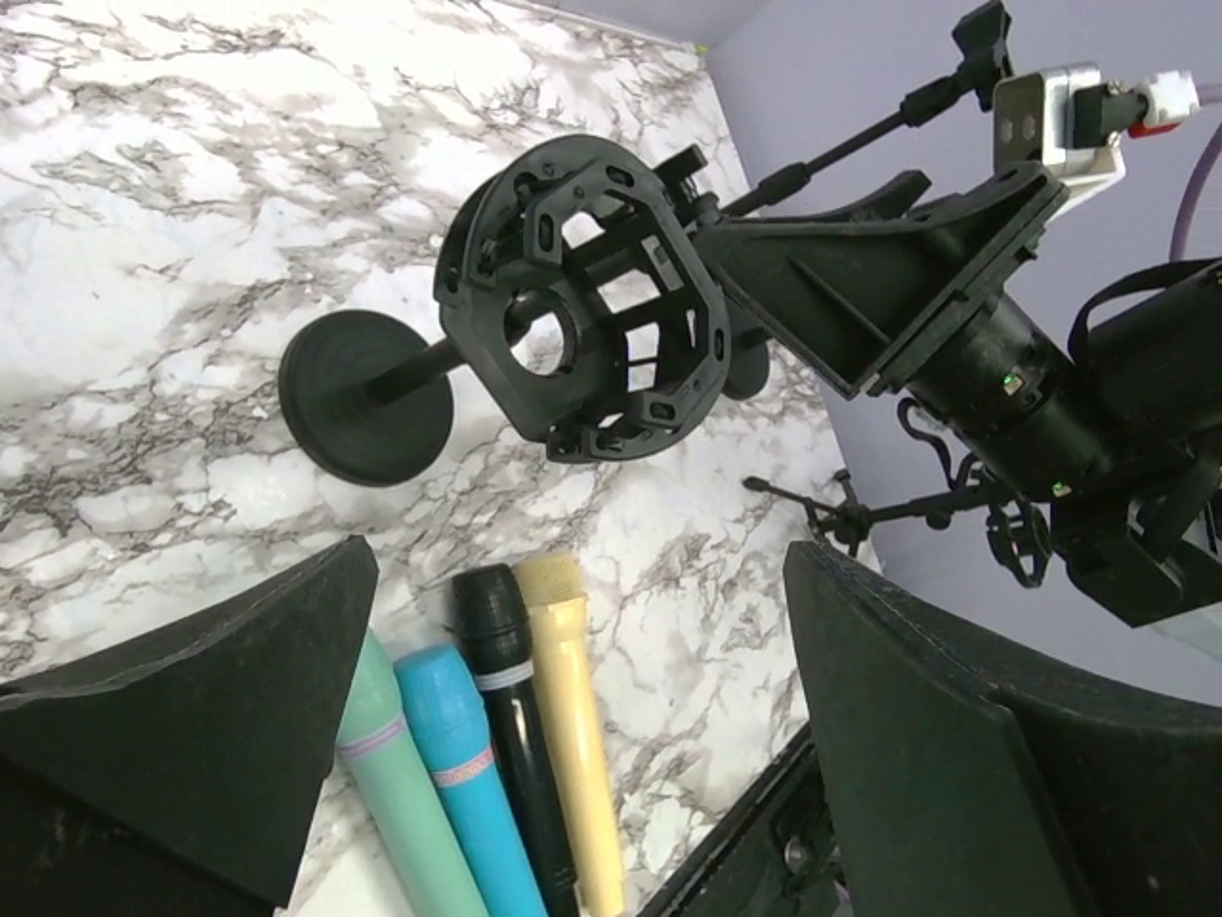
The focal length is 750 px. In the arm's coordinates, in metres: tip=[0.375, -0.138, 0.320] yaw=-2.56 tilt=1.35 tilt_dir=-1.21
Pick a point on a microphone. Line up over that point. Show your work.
Microphone: at (375, 746)
Where the gripper would land: (160, 679)
Error right in the image ≈ 0.097 m
Error up in the image ≈ -0.028 m
Image right, in the arm's axes = (cos(yaw), sin(yaw)) = (cos(-2.56), sin(-2.56)) = (-0.836, -0.549)
Image up, in the arm's axes = (-sin(yaw), cos(yaw)) = (0.549, -0.836)
Move = error right × image right + error up × image up = 0.097 × (-0.836, -0.549) + (-0.028) × (0.549, -0.836) = (-0.096, -0.030) m
Goal = tip + move = (0.375, -0.138) + (-0.096, -0.030) = (0.279, -0.168) m
Length of the move = √((-0.096)² + (-0.030)²) = 0.101 m
Lined up before moving (within 0.02 m)? 0.101 ≥ 0.02, so no
